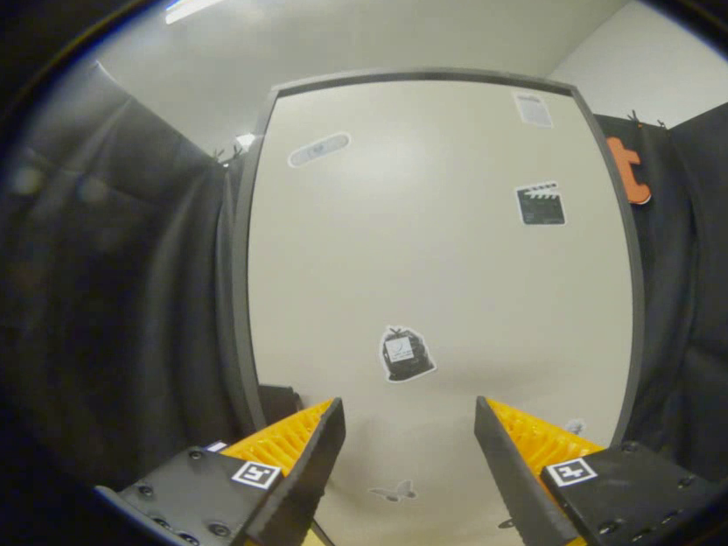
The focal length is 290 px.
Q1. depth of the spot at <402, 410>
A) 5 centimetres
B) 2 centimetres
C) 20 centimetres
D) 10 centimetres
A1. C) 20 centimetres

Q2. Find the distance between the spot at <528, 336> and the camera.
A) 5 centimetres
B) 36 centimetres
C) 9 centimetres
D) 19 centimetres
A2. D) 19 centimetres

Q3. Which is the more distant of the spot at <292, 272> and the spot at <473, 340>?
A) the spot at <292, 272>
B) the spot at <473, 340>
A3. A) the spot at <292, 272>

Q4. Between the spot at <292, 272> and the spot at <367, 500>, what's the distance?
A) 26 centimetres
B) 12 centimetres
C) 55 centimetres
A4. A) 26 centimetres

Q5. distance from camera to the spot at <618, 348>?
A) 24 centimetres
B) 17 centimetres
A5. B) 17 centimetres

